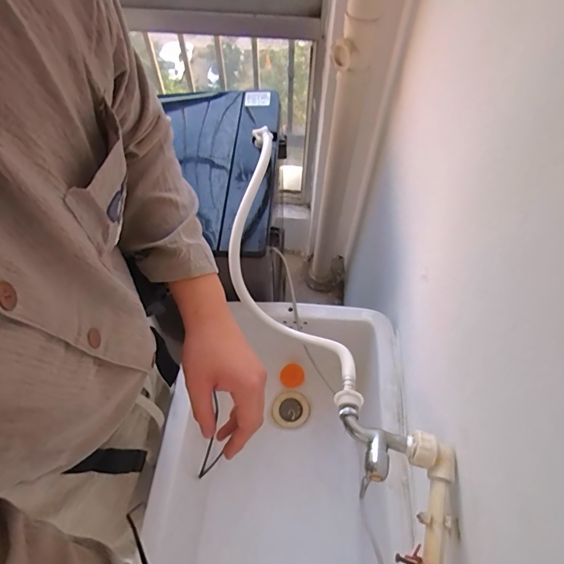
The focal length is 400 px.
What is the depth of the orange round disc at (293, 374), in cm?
91.9
